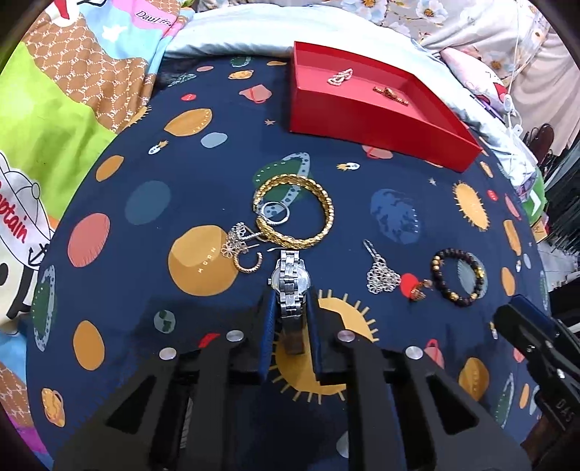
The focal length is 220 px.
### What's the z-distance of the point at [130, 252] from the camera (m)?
0.125

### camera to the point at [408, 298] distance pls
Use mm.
140

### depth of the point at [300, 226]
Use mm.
154

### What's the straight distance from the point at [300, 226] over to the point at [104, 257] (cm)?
14.7

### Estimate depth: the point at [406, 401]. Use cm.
4.7

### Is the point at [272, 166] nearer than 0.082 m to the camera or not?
Nope.

